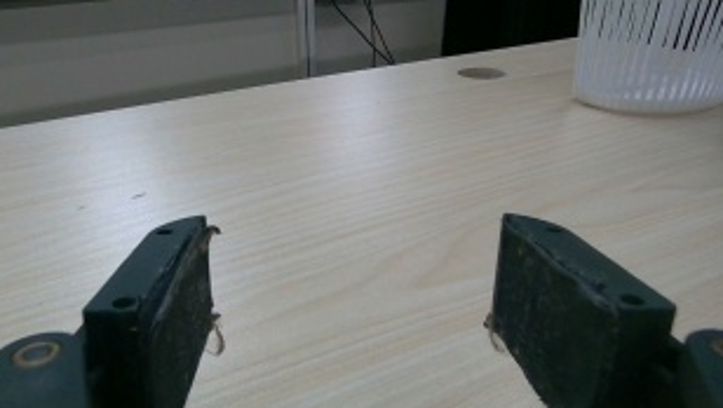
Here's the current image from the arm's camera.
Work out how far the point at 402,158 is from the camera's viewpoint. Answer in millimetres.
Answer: about 349 millimetres
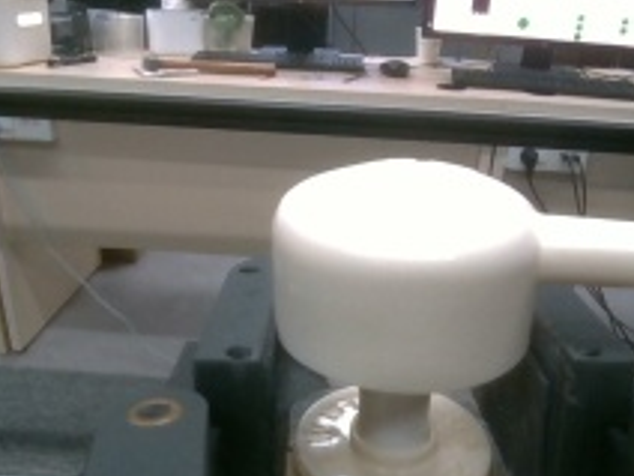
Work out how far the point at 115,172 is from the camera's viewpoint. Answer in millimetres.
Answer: about 1510 millimetres
